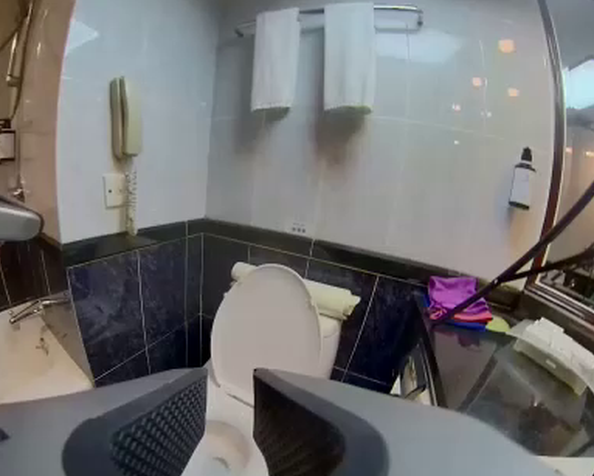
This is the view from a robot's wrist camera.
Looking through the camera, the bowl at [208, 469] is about fifty-three centimetres away.
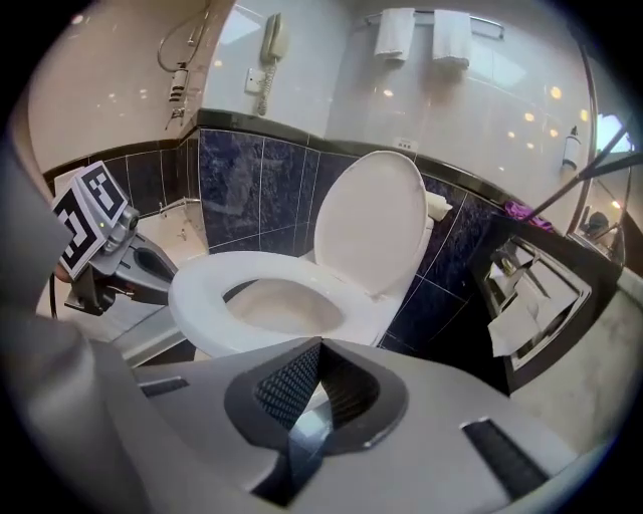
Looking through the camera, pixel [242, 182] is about forty-eight centimetres away.
